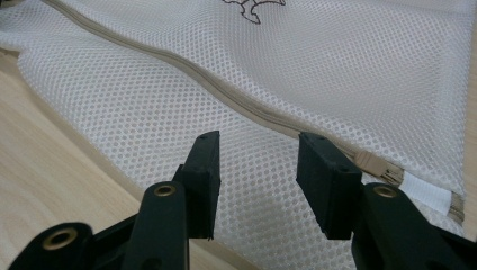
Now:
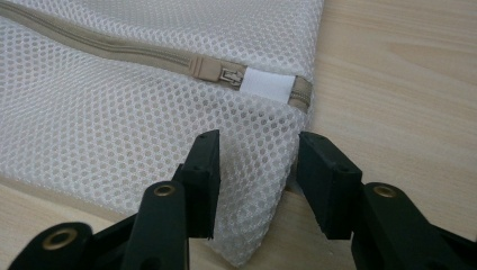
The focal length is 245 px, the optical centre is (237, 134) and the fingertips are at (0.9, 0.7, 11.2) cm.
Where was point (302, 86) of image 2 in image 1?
[457, 202]
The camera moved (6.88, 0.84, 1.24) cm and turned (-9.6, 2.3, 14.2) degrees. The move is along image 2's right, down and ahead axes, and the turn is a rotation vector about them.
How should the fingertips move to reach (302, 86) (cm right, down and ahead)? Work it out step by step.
Same point in image 1: (457, 202)
Lens distortion: small
Corrected for the turn = (457, 202) rotated by (9.6, -2.3, -14.2) degrees = (442, 107)
Parallax in x = 442 - 302 = 140 px
Pixels from centre = 442 - 237 = 205 px
Depth = (focal length * move right - pixels from centre * move ahead) / parallax = (245 * 6.88 - 205 * 1.24) / 140 = (1685.6 - 254.2) / 140 = 1431.4 / 140 = 10.2 cm
Right of the camera = (x - centre x) * depth / focal length = (302 - 237) * 10.2 / 245 = 2.7 cm
Down from the camera = (y - centre y) * depth / focal length = (86 - 134) * 10.2 / 245 = -2.0 cm
Offset = (right, down, depth) - fingertips = (2.7, -2.0, 10.2) - (0.9, 0.7, 11.2) = (1.8, -2.7, -1.0) cm
Between the fingers? no
